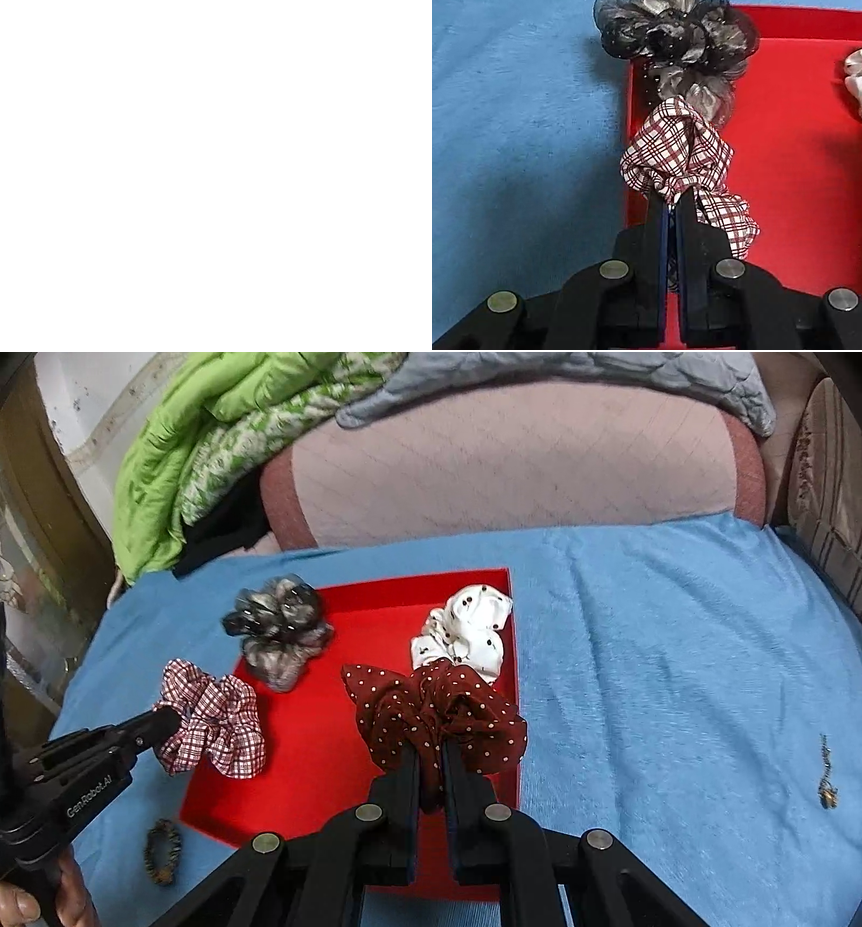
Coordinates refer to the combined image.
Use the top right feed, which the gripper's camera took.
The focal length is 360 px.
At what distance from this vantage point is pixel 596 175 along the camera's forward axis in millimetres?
221

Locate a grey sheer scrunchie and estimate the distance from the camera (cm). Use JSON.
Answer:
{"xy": [674, 36], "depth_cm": 18.1}

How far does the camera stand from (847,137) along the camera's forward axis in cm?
22.1

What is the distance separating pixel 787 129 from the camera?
0.740ft

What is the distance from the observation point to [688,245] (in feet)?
0.315

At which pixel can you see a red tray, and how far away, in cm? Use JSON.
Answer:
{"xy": [822, 181], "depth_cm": 20.8}

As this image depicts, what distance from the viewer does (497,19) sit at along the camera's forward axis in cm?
28.8

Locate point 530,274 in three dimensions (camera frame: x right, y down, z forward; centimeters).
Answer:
(-6.6, 5.9, 19.4)

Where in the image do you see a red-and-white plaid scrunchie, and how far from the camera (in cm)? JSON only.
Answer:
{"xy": [680, 164], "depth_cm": 12.8}

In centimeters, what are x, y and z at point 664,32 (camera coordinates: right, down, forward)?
(0.9, -7.6, 18.2)

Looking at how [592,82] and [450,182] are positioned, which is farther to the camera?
[592,82]

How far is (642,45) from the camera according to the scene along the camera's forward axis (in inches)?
7.30

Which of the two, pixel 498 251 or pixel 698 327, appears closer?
pixel 698 327

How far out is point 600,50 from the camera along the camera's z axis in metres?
0.268

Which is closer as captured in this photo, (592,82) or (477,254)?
(477,254)

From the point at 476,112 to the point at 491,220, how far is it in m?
0.086

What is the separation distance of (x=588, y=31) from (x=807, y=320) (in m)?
0.272

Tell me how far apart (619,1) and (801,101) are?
0.469 feet

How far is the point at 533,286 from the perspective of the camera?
190mm

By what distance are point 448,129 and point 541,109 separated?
7.5cm
